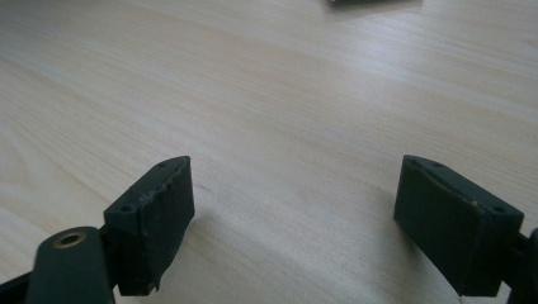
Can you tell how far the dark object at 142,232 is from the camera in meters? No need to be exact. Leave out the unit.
0.07
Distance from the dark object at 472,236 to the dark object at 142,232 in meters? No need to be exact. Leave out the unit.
0.08
